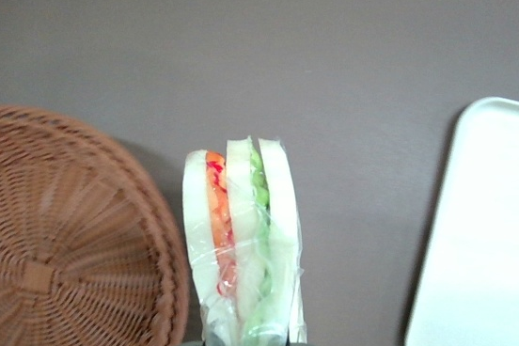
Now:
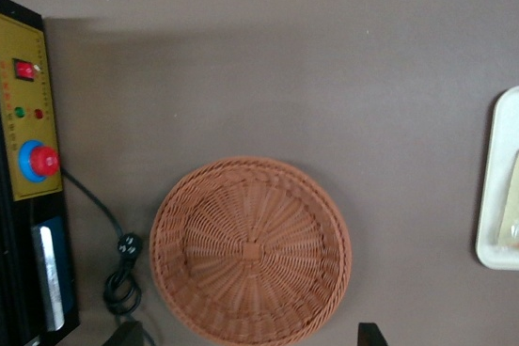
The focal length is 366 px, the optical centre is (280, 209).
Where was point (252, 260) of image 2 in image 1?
[37, 293]
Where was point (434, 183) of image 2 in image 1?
[352, 224]
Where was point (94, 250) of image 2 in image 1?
out of view
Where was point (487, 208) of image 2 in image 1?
[426, 277]
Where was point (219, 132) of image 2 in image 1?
[34, 78]
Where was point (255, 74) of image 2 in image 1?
[107, 4]
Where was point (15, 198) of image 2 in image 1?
out of view
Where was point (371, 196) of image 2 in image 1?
hidden
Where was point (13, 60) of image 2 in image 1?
out of view
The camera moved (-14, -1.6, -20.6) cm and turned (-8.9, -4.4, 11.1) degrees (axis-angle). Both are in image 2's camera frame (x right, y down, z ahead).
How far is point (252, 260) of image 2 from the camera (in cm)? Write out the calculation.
Same point in image 1: (37, 293)
Lens distortion: small
Without the rotation = (37, 293) rotated by (8.9, 4.4, -11.1) degrees = (96, 272)
Disparity in x = 96 - 252 = -156 px
Pixels from centre = 96 - 280 = -184 px
Depth = (focal length * move right - pixels from centre * move ahead) / disparity = (366 * (-14) - (-184) * (-20.6)) / (-156) = (-5124 - 3790.4) / (-156) = -8914.4 / (-156) = 57.1 cm
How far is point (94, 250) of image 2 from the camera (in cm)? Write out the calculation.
Same point in image 1: out of view, so can't triangulate
Depth: about 59.5 cm
